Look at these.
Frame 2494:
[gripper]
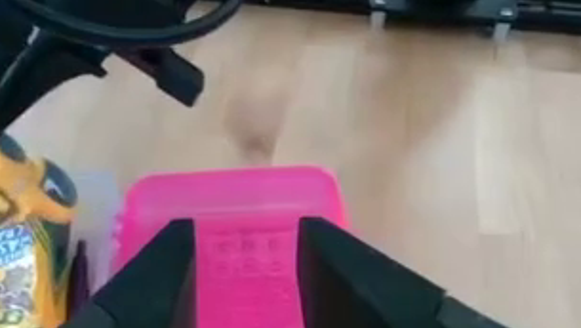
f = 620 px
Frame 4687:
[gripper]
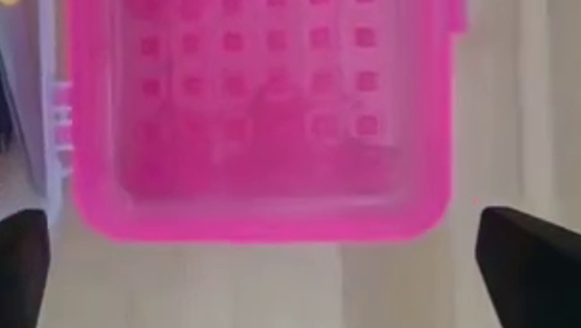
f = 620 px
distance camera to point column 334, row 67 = 24.4 cm
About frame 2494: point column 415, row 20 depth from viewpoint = 58.0 cm
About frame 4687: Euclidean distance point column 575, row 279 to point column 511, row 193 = 19.8 cm
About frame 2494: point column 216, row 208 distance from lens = 41.1 cm
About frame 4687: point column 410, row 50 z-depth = 23.7 cm
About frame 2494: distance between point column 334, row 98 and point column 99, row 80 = 20.0 cm
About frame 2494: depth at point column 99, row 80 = 51.6 cm
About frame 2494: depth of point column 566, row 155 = 47.1 cm
